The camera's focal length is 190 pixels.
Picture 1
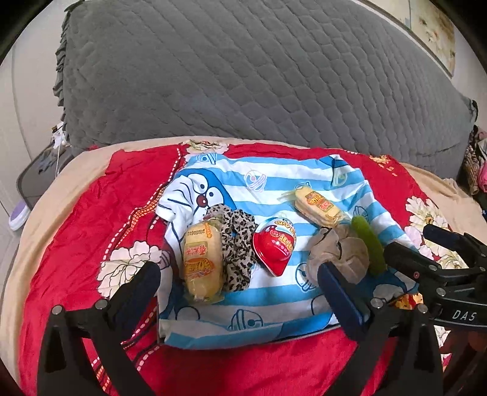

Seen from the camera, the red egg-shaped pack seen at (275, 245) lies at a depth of 19.3 cm.
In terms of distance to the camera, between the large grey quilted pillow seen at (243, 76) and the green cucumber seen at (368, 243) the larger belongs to the large grey quilted pillow.
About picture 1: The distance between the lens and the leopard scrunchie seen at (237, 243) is 21.2 cm.
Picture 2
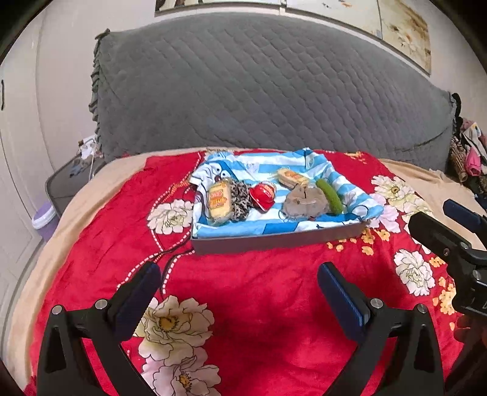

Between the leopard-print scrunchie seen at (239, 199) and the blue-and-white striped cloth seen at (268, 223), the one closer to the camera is the blue-and-white striped cloth.
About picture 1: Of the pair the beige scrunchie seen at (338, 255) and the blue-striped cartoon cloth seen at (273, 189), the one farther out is the blue-striped cartoon cloth.
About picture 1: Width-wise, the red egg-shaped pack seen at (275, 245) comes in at 4.8 cm.
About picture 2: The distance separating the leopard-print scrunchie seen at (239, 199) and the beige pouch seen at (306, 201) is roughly 12.3 cm.
